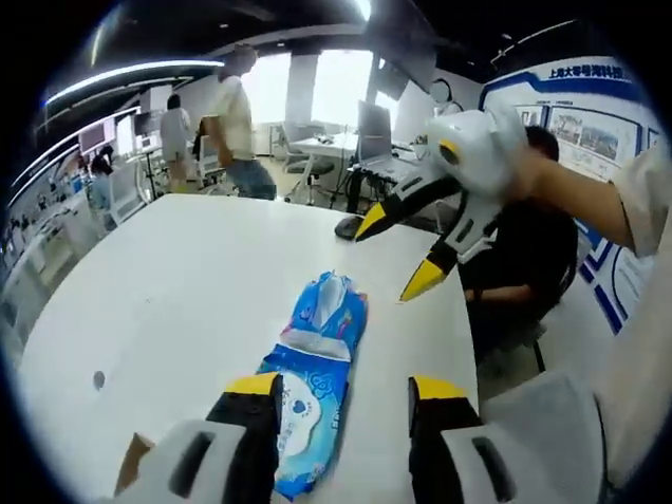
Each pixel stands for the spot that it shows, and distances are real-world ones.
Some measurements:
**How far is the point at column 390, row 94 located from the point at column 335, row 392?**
66.5 inches

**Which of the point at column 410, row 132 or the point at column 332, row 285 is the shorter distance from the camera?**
The point at column 332, row 285

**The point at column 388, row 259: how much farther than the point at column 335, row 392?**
10.8 inches

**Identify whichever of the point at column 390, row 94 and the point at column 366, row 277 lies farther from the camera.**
The point at column 390, row 94

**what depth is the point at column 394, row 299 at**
15.3 inches

